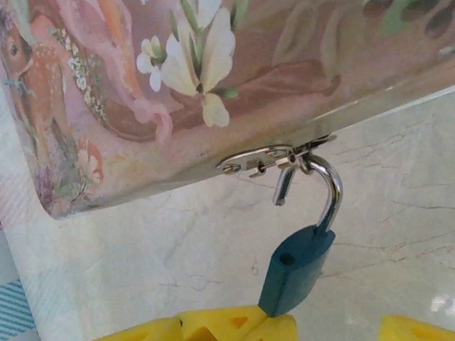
Tapping the pink flower-printed box at (142,79) on its right edge sends it which way, toward the centre or away from the centre of the image? Away from the centre
To centre the padlock at (297,262) in a zoomed-in view, which direction should the view window pan, left or right? Right
To centre the pink flower-printed box at (142,79) in the photo, should the camera be panned right or left? Left
